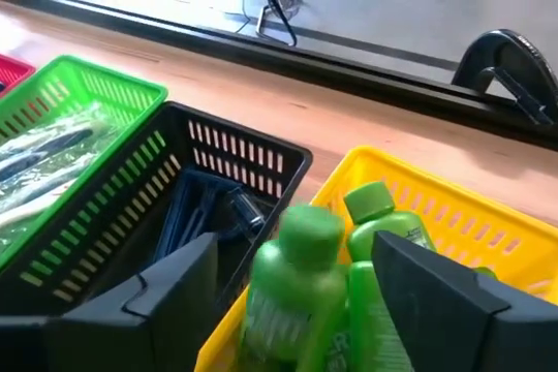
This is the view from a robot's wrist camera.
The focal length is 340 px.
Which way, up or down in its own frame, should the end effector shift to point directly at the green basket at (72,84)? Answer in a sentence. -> In the gripper frame, pointing straight at the green basket at (72,84) requires the gripper to move up.
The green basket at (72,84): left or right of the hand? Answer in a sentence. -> The side of the gripper that the green basket at (72,84) is on is the left.
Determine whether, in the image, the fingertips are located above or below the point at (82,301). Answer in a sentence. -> In the image, the fingertips are above the point at (82,301).
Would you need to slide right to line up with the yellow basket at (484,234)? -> Yep
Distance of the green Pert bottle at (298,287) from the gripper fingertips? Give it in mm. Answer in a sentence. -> The green Pert bottle at (298,287) sits 25 mm from the gripper's fingertips.
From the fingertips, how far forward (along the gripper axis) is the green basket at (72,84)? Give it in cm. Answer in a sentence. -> Along where the gripper points, the separation between its tips and the green basket at (72,84) is 18.6 cm.
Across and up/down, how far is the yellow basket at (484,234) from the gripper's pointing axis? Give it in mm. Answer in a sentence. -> Aligning the claw with the yellow basket at (484,234) in gripper coordinates takes 94 mm right and 23 mm down.
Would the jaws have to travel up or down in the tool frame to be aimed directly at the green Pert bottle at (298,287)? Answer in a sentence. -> To aim directly at the green Pert bottle at (298,287), the end effector must shift, in its own frame, down.
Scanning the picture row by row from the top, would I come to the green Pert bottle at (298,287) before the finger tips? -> Nope.
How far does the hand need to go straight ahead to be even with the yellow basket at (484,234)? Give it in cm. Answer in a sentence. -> Counting only the direction the gripper points, the yellow basket at (484,234) is ahead of the jaw tips by 4.8 cm.
